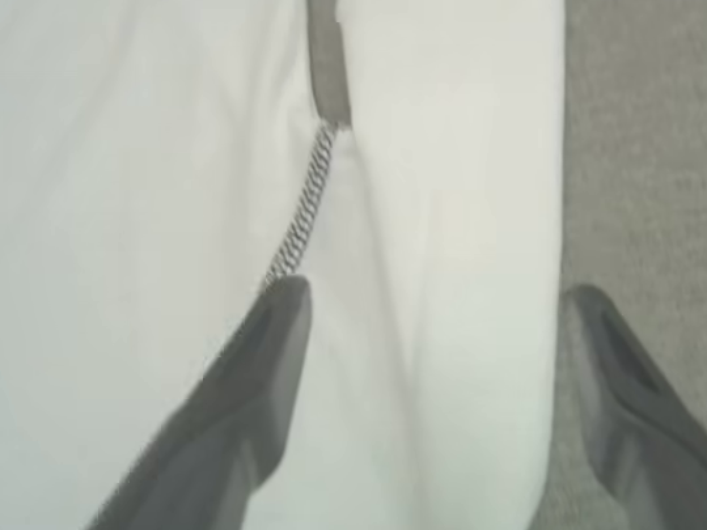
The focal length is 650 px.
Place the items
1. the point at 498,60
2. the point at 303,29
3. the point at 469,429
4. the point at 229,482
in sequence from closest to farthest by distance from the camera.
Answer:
1. the point at 229,482
2. the point at 469,429
3. the point at 498,60
4. the point at 303,29

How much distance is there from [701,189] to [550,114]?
0.153ft

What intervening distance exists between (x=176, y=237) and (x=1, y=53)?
0.13 metres

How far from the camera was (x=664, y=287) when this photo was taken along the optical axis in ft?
0.54

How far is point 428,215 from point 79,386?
0.11 m

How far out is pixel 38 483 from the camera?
18.8 centimetres

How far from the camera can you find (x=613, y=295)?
0.550 feet

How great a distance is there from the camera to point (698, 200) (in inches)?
6.66

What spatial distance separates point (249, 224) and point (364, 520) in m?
0.09

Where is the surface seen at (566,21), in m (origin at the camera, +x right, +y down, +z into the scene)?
(0.069, -0.078, 0.199)

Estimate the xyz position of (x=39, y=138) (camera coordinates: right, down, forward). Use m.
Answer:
(-0.111, -0.045, 0.236)

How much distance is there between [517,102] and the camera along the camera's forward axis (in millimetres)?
184

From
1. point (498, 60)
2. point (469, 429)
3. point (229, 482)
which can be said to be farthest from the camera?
point (498, 60)

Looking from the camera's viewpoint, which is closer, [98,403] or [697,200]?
[697,200]

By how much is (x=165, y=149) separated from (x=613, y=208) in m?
0.14

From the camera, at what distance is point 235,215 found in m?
0.20

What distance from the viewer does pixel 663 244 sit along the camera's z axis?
168 mm

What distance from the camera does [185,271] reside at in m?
0.20

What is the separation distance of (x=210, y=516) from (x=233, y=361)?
22 mm

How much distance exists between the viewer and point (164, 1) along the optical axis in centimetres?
24.7

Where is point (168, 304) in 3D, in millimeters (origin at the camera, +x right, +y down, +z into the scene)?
(-54, 12, 195)

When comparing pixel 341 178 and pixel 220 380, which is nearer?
pixel 220 380
